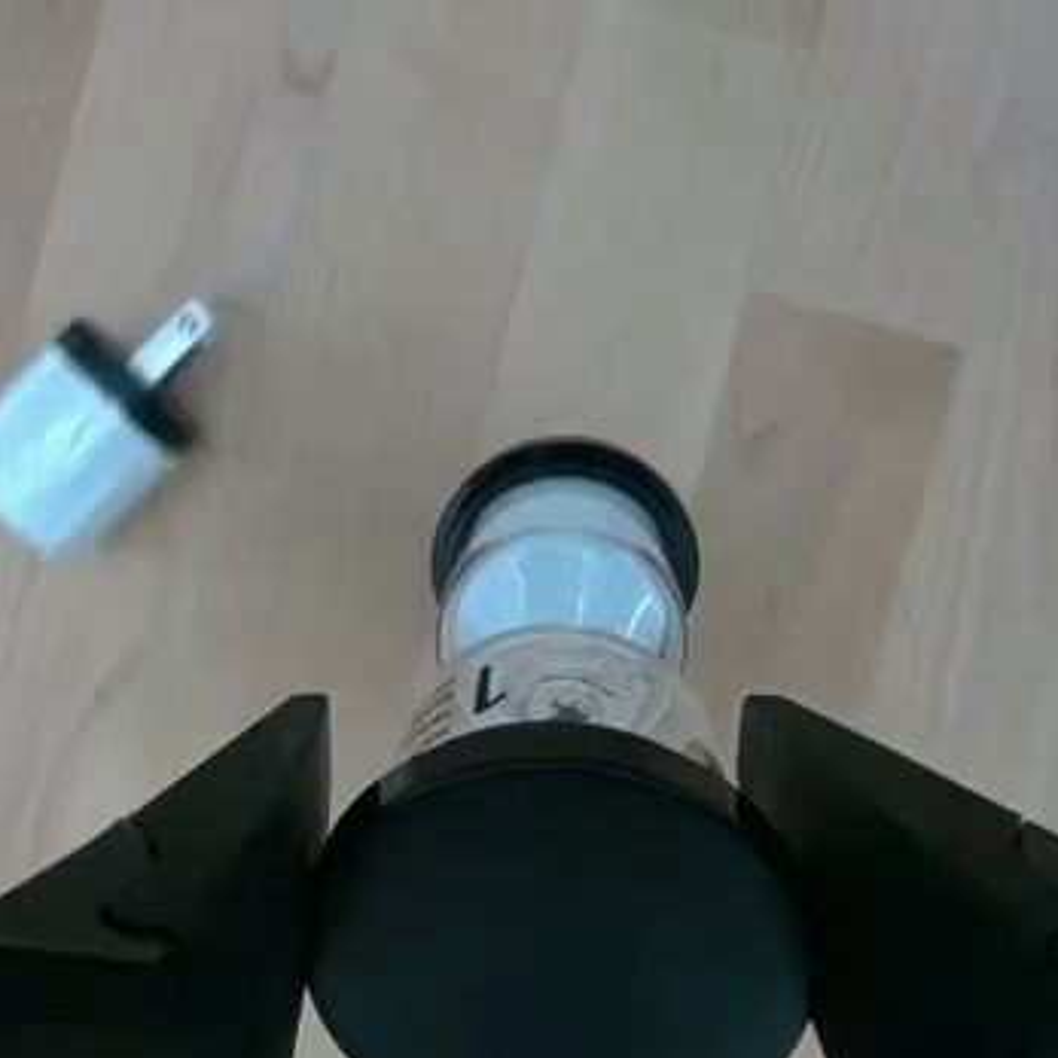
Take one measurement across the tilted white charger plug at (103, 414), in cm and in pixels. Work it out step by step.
Actual size ≈ 2.8 cm
Edges: (39, 350), (162, 473)
Size in the image = sqrt((162 - 39)^2 + (473 - 350)^2) = 174 px
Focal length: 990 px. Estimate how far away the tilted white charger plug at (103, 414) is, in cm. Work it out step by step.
Depth = focal length * actual size / size in the image = 990 * 2.8 / 174 = 15.9 cm
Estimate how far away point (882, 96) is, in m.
0.196
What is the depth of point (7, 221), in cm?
18.9
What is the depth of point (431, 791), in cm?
7.8
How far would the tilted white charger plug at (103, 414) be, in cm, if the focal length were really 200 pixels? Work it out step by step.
Depth = focal length * actual size / size in the image = 200 * 2.8 / 174 = 3.2 cm
